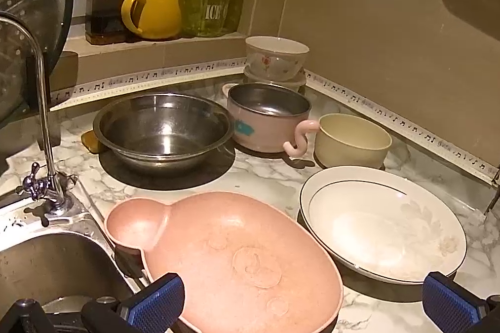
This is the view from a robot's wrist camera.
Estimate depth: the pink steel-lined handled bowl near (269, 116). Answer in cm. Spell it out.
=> forty-nine centimetres
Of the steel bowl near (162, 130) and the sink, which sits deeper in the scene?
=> the steel bowl
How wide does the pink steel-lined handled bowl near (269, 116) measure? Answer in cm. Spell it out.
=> thirteen centimetres
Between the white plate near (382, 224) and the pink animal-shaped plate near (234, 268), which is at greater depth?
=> the white plate
